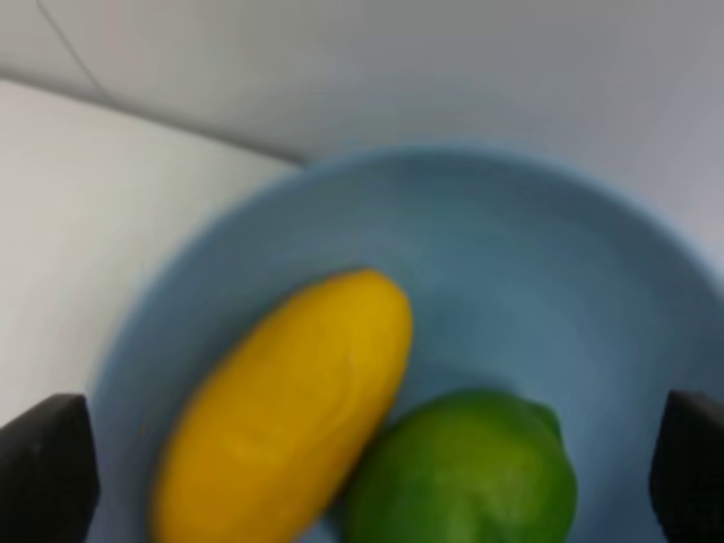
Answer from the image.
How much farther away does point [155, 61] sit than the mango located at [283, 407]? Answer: Point [155, 61] is farther by 0.077 meters.
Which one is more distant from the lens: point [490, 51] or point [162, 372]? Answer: Point [162, 372], by depth.
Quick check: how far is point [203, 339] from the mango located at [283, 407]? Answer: About 0.054 meters apart.
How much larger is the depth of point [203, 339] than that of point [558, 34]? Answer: 0.058 meters, approximately.
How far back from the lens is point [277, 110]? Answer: The depth is 0.281 meters.
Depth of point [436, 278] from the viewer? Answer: Around 0.253 meters.
